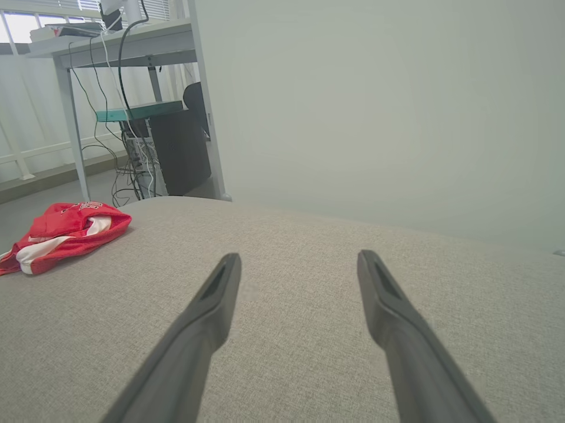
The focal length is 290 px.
Q: Verify: the spot at column 174, row 174 has smaller depth from the camera than the spot at column 85, row 244.
A: nope
Q: How far is the spot at column 149, row 267 from me, looking through this camera? Reply in plain English.
A: It's about 380 mm away.
Q: How much more depth does the spot at column 199, row 166 have than the spot at column 331, row 396? Reply in plain English.
A: Roughly 1808 mm.
Q: How far apart, point to point, are the spot at column 174, row 174 and the spot at column 22, row 40? Reply in plain English.
A: 1473 mm
Q: So how far away from us is the spot at column 243, row 345 in this picture? Reply in plain English.
A: 250 mm from the camera.
Q: Calculate the distance from the spot at column 149, row 267 to the spot at column 331, row 396. Reply in plain English.
A: approx 281 mm
Q: At what distance from the camera does the spot at column 22, row 40 appear? Reply in plain English.
A: That's 2032 mm.
